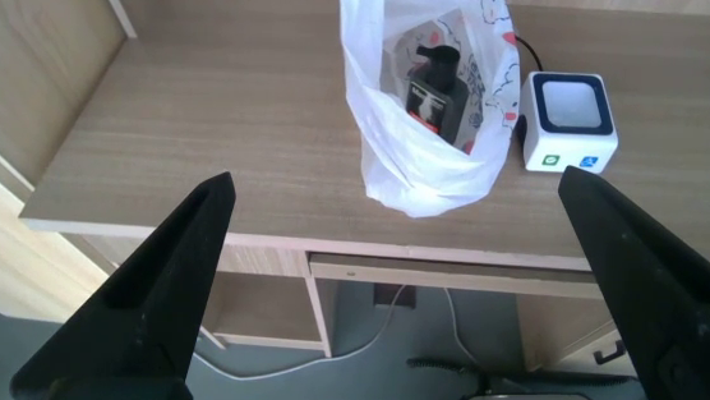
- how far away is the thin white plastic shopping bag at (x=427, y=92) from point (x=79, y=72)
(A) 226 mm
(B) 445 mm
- (B) 445 mm
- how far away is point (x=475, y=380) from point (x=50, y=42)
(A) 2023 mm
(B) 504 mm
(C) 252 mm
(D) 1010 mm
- (D) 1010 mm
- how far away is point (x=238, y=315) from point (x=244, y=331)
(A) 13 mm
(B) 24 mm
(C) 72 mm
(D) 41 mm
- (D) 41 mm
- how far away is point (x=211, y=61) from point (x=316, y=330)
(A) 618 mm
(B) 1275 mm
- (A) 618 mm
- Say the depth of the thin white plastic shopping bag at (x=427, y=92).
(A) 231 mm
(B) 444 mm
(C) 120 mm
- (B) 444 mm
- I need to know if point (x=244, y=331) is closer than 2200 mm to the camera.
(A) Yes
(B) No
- (A) Yes
